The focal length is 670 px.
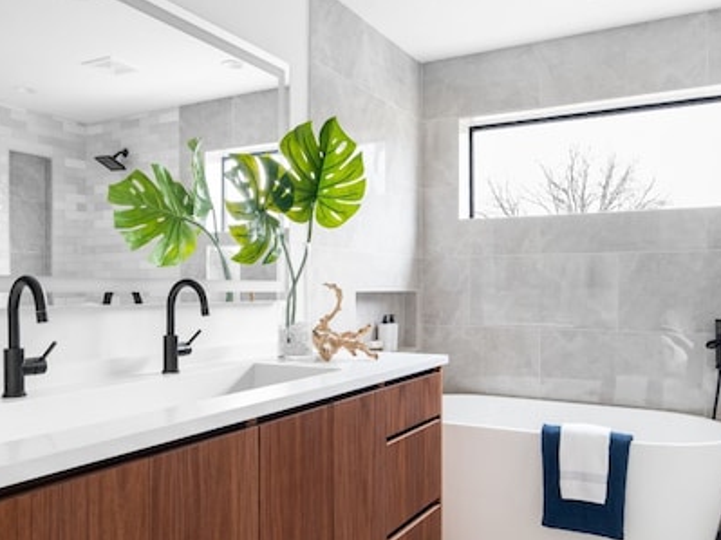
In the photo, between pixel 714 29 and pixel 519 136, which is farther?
pixel 519 136

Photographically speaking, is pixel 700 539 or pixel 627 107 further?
pixel 627 107

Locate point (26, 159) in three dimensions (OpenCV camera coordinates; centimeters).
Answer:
(-83, -27, 169)

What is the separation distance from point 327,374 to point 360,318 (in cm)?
142

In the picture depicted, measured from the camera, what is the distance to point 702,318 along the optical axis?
3.07 meters

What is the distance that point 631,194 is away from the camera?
340 cm

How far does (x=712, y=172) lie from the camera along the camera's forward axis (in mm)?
3232

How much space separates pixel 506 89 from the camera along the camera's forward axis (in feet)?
11.8

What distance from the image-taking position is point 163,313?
205cm

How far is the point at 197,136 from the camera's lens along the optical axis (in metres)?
2.15

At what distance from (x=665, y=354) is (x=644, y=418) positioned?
0.32 m

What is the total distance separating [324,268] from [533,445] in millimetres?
1128

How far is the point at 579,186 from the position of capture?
139 inches

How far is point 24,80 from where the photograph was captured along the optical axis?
1687 millimetres

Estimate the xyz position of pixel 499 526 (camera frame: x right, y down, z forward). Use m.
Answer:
(0.57, 1.06, 2.71)

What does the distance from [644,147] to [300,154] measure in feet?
6.39

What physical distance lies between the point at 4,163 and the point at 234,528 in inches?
40.0

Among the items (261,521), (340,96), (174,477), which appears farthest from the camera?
(340,96)

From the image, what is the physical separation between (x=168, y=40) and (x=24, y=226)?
2.54 ft

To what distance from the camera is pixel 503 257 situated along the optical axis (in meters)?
3.54

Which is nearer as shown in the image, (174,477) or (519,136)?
(174,477)

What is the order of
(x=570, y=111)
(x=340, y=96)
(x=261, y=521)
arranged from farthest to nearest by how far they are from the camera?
(x=570, y=111) → (x=340, y=96) → (x=261, y=521)

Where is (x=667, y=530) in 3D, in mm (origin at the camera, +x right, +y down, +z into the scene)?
(1140, 966, 2428)
